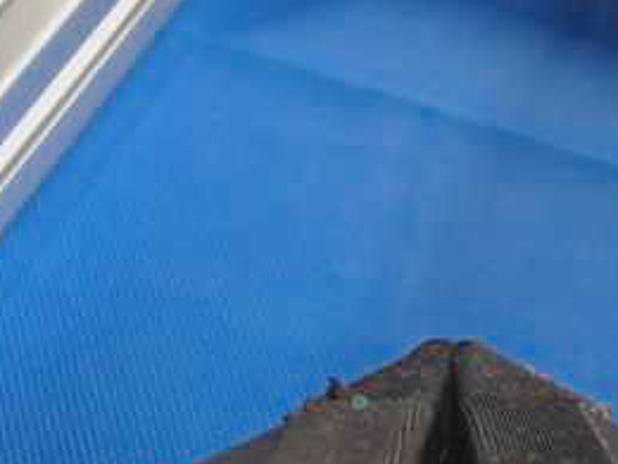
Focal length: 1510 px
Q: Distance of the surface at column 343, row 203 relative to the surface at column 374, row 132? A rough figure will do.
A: ~20 millimeters
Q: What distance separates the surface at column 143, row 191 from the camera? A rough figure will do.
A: ~291 millimeters
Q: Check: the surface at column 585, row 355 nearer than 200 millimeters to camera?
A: nope
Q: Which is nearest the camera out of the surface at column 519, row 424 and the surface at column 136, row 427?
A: the surface at column 519, row 424
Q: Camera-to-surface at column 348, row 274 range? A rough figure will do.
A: ~277 millimeters
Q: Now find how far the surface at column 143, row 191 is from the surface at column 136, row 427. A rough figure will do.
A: ~53 millimeters
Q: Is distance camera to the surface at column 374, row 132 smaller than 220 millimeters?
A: nope
